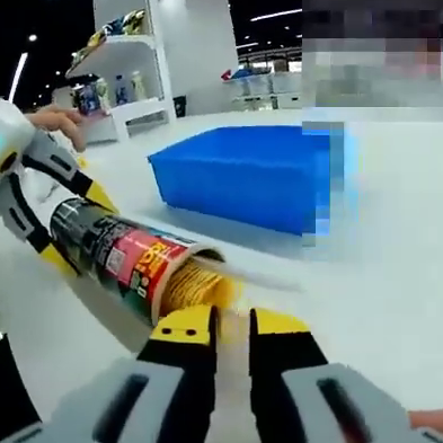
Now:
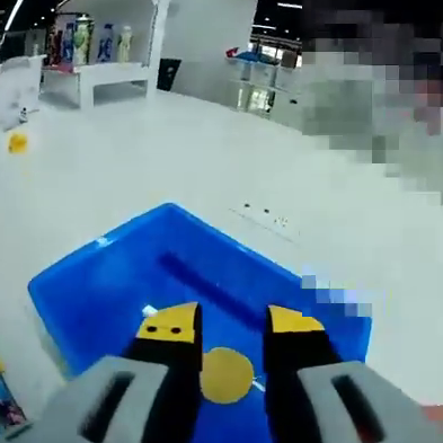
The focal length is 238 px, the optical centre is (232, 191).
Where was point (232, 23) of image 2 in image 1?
[218, 49]
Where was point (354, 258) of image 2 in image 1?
[351, 148]
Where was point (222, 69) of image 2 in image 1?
[223, 91]
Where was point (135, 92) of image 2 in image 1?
[158, 124]
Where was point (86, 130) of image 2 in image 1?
[133, 148]
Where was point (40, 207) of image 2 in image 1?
[121, 181]
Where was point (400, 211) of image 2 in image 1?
[390, 126]
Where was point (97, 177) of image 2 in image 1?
hidden
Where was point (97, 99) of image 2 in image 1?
[130, 133]
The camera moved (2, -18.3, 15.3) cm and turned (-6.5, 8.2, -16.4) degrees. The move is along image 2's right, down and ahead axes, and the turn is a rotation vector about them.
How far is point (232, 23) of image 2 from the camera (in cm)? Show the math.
Same point in image 1: (218, 49)
Lens distortion: too large to triangulate
Estimated depth ≈ 247.8 cm
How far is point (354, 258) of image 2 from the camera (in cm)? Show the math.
Same point in image 1: (351, 148)
Lens distortion: too large to triangulate
Estimated depth ≈ 32.5 cm
